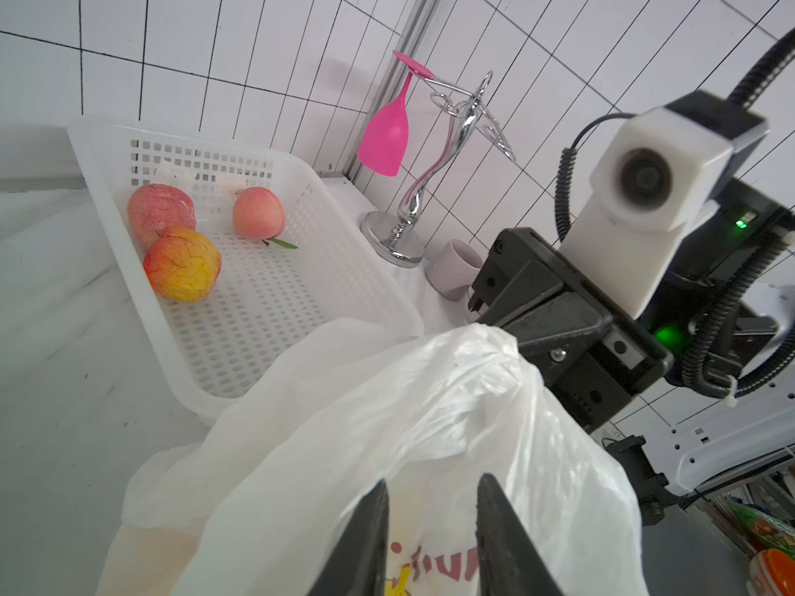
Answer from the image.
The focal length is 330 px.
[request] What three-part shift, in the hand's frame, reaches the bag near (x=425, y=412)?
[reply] 0.1 cm right, then 1.4 cm up, then 1.3 cm forward.
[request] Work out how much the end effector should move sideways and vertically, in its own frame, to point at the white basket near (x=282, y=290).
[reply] 19.1 cm left, then 11.2 cm down.
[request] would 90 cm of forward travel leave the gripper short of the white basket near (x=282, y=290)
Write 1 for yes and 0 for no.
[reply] 0
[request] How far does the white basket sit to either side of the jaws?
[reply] 19.1 cm left.
